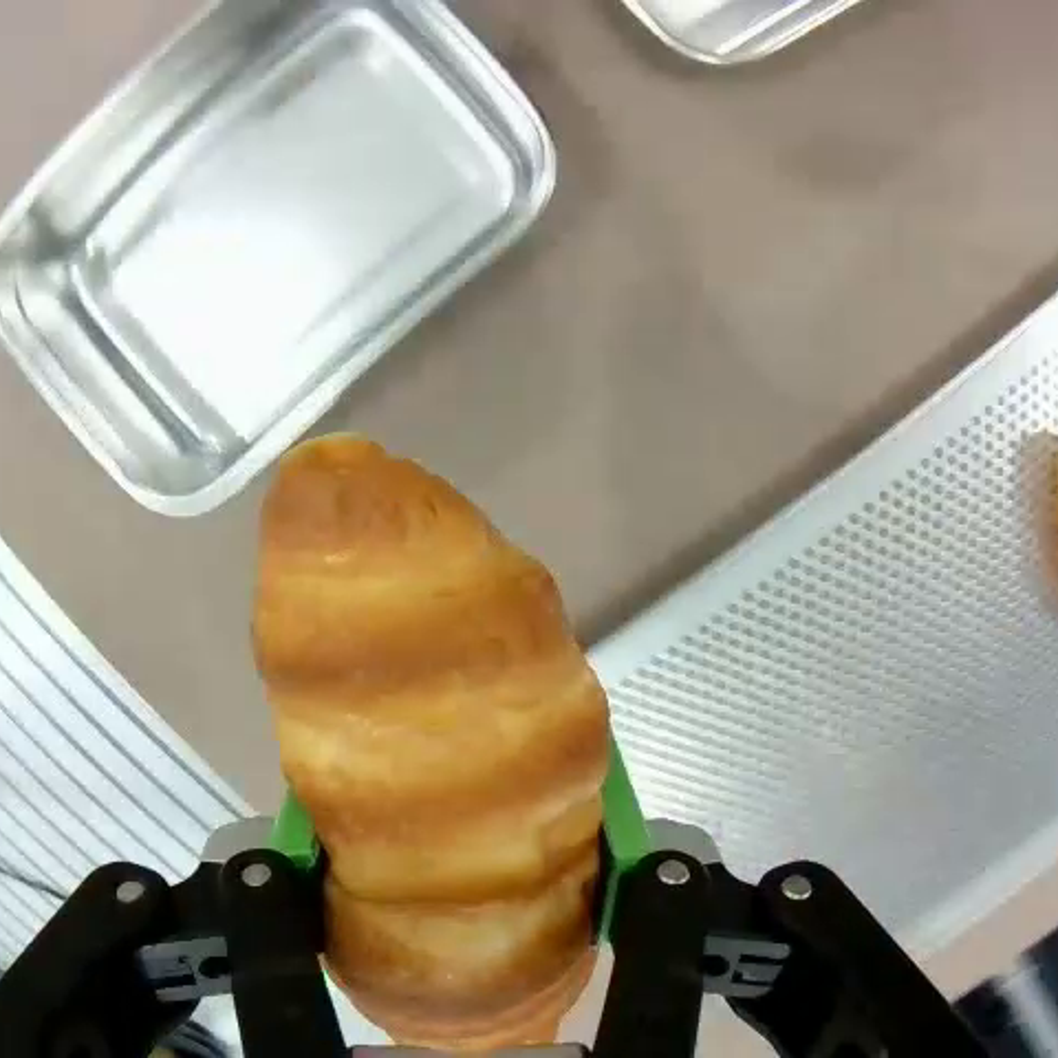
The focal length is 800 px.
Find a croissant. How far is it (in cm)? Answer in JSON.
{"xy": [439, 704], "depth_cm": 9.9}
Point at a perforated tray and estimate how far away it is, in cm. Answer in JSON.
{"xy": [876, 695], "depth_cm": 33.6}
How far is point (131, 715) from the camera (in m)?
0.52
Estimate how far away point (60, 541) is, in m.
0.33
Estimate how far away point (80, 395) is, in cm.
26.0
